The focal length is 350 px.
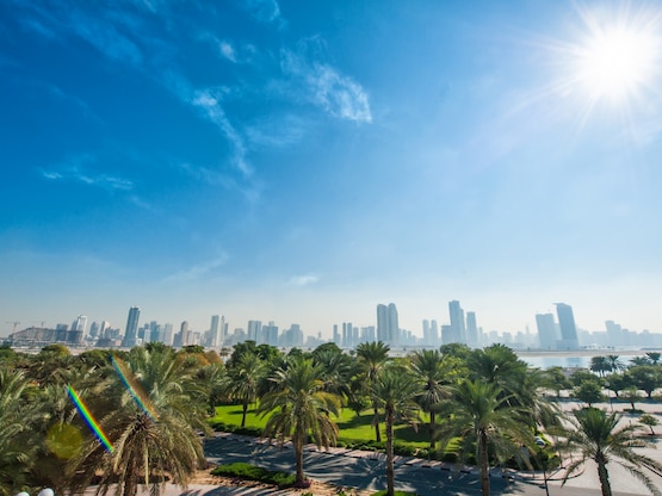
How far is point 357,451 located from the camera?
27539 millimetres

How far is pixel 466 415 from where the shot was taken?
17.2m

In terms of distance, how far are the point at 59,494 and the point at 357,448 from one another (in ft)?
65.8

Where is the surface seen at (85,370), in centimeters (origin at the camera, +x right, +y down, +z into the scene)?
(-2057, 1038, 2977)

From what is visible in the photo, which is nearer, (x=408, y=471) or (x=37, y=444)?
(x=37, y=444)

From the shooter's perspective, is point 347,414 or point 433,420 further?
point 347,414

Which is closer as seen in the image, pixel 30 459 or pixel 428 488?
pixel 30 459

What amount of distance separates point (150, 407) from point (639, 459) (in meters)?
21.6

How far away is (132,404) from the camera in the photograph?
45.6 ft

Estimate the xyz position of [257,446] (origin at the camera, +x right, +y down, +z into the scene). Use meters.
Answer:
(-6.26, 17.10, 29.83)

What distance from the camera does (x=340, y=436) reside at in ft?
99.9

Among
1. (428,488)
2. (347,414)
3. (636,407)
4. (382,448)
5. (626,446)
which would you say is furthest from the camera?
(636,407)

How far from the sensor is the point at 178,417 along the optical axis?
15222 millimetres

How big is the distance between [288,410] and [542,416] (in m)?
18.9

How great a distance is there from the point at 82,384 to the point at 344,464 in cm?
1791

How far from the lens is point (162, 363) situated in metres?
16.2

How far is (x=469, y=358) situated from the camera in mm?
27876

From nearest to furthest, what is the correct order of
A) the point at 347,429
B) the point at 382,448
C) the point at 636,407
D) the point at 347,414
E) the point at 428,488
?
1. the point at 428,488
2. the point at 382,448
3. the point at 347,429
4. the point at 347,414
5. the point at 636,407

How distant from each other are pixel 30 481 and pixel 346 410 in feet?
115

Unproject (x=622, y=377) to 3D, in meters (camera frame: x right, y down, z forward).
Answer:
(50.76, 22.76, 58.80)

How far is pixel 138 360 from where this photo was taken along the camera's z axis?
53.7ft

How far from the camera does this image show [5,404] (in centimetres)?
1362

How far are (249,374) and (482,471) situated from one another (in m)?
24.8
